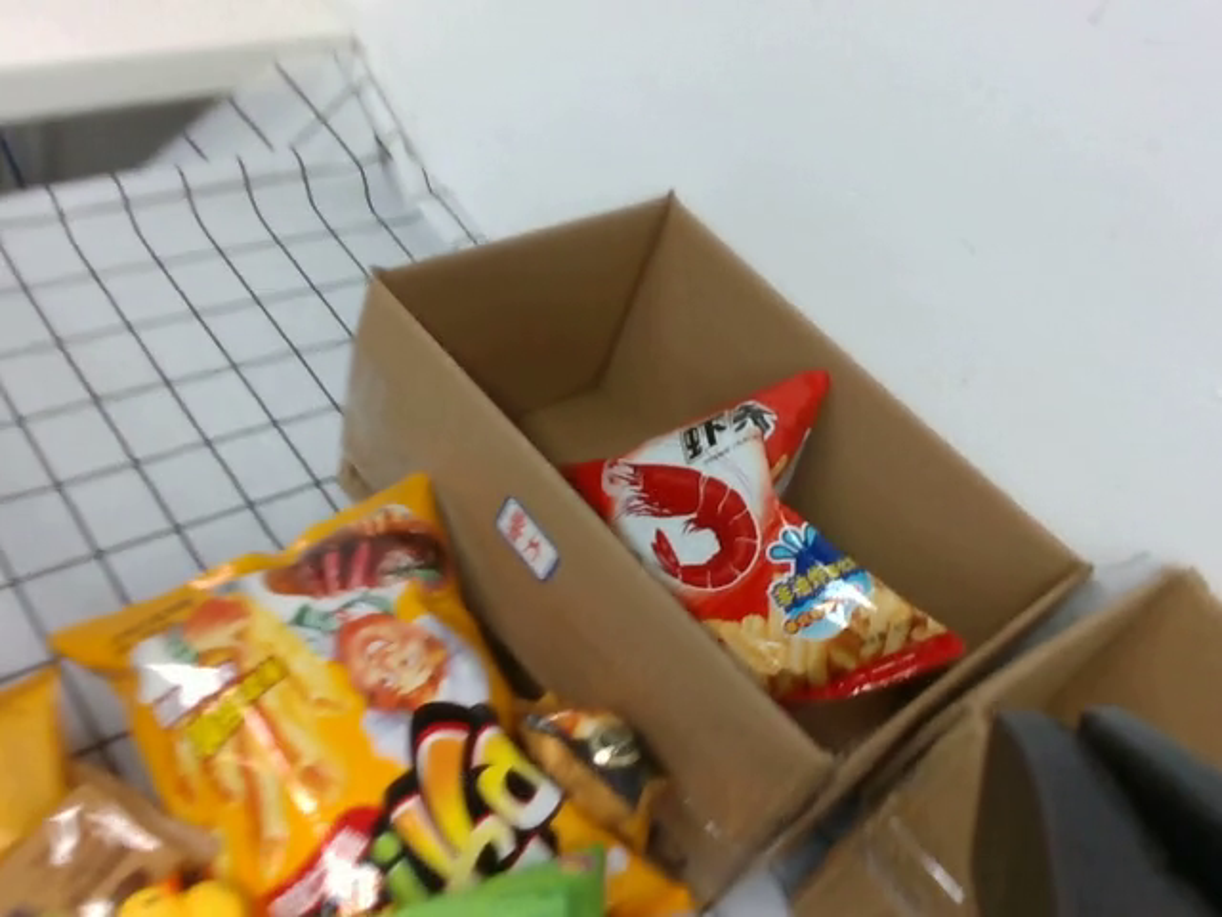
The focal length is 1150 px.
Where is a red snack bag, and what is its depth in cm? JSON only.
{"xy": [816, 625], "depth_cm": 51.9}
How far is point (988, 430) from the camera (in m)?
0.58
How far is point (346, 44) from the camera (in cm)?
83.2
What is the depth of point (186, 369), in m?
0.67
